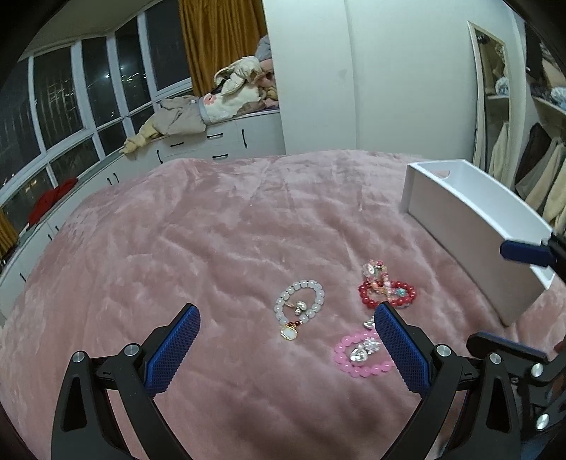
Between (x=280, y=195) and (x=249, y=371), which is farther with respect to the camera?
(x=280, y=195)

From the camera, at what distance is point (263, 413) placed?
0.17m

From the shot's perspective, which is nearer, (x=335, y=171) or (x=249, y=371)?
(x=249, y=371)

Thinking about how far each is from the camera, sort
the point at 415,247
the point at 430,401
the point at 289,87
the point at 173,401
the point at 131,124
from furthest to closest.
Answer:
1. the point at 131,124
2. the point at 289,87
3. the point at 415,247
4. the point at 173,401
5. the point at 430,401

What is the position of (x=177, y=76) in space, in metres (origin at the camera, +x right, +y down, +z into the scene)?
(-1.073, -1.671, 1.484)

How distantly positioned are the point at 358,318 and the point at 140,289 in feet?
1.03

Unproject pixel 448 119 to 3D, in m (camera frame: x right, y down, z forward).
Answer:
(0.991, -0.753, 0.865)

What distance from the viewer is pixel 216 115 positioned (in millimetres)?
1237

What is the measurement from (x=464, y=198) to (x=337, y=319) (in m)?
0.23

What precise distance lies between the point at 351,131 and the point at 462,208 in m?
0.93

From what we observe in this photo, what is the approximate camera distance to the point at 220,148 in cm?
143.9

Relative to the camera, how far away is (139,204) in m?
0.43

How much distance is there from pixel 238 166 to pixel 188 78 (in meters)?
1.81

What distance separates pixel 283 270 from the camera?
303 millimetres

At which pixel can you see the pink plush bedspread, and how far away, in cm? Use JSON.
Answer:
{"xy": [230, 230], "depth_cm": 37.3}

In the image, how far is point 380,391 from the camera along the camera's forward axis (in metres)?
0.17

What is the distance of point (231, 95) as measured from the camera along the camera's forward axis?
1.14m

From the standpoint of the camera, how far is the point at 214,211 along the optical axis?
41.2 cm
